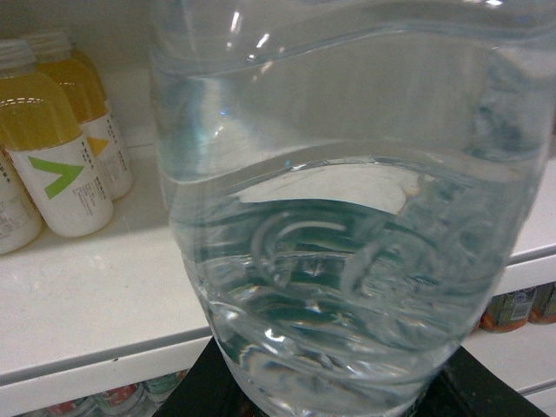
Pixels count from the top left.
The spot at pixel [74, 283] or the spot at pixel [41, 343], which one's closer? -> The spot at pixel [41, 343].
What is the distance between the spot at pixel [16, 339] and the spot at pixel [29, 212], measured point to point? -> 5.4 inches.
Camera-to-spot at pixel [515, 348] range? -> 21.7 inches.
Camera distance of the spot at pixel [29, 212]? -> 13.7 inches.
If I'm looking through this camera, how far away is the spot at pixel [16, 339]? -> 10.5 inches.
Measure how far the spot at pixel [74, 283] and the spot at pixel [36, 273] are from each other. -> 1.9 inches.
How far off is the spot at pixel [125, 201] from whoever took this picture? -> 17.1 inches.
